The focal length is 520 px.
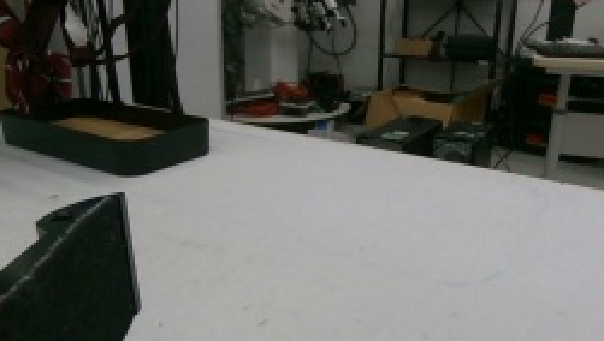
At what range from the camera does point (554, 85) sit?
101.01 inches

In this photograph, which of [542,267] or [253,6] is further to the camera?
[253,6]

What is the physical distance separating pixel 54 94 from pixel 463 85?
2.954 m

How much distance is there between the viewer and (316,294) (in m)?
0.253

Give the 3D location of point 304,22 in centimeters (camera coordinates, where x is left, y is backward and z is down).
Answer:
(-1.9, -306.1, -85.3)

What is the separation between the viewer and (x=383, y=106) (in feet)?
9.052

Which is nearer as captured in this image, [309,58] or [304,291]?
[304,291]

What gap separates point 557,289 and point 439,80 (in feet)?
10.501

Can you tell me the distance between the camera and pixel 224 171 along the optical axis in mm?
435

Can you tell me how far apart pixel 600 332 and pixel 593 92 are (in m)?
2.585

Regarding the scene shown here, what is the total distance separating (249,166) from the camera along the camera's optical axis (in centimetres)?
44.4

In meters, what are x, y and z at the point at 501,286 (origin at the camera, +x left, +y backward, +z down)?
(-0.101, -0.257, 0.059)

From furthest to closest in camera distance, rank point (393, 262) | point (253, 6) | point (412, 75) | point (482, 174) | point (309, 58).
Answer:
point (309, 58), point (412, 75), point (253, 6), point (482, 174), point (393, 262)

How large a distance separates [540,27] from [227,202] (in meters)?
2.935

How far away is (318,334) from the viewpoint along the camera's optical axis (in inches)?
8.69

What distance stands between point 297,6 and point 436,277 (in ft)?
9.750

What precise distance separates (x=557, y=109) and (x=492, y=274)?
5.301ft

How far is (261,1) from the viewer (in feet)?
9.232

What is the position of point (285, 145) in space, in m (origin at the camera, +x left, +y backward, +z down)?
(0.015, -0.510, -0.024)

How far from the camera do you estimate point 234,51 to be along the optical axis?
306.3 cm

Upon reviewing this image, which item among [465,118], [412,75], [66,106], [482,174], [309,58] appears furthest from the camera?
[309,58]

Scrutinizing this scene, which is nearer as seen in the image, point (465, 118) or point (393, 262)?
point (393, 262)

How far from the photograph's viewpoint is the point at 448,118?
2497mm
